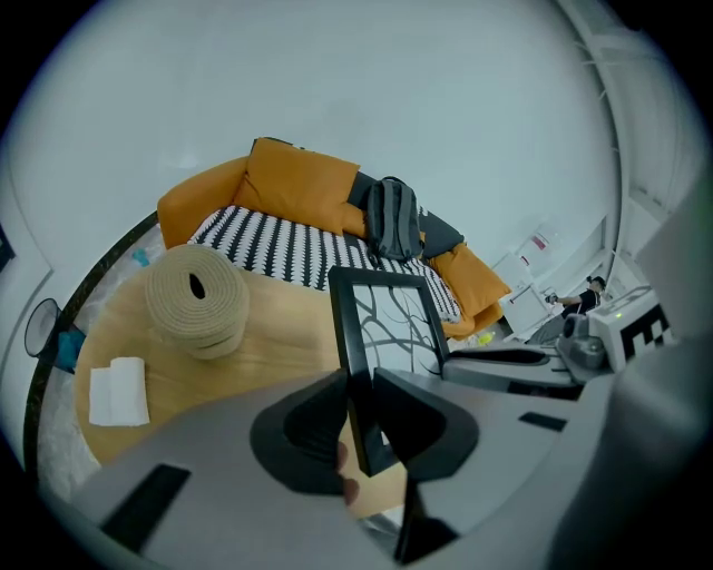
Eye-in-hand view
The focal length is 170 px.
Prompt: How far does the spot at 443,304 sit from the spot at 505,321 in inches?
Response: 82.0 inches.

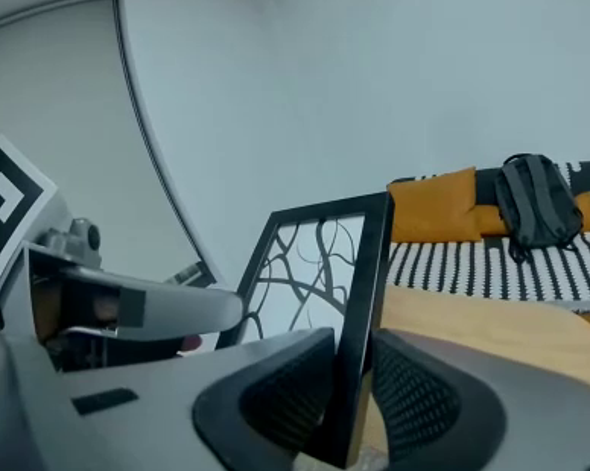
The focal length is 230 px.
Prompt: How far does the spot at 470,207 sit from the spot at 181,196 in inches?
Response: 60.4 inches.

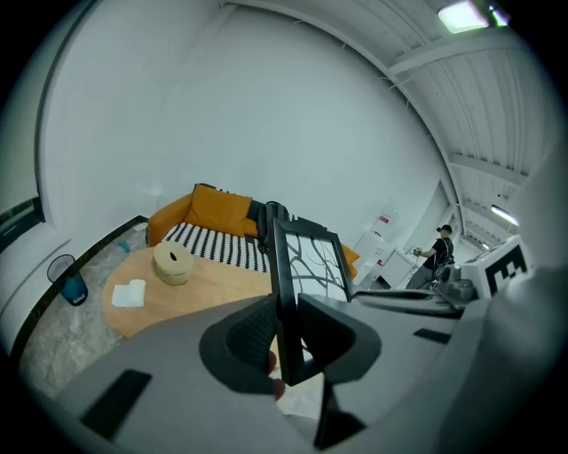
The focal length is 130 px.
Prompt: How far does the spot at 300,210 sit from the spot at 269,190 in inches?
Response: 16.0 inches.

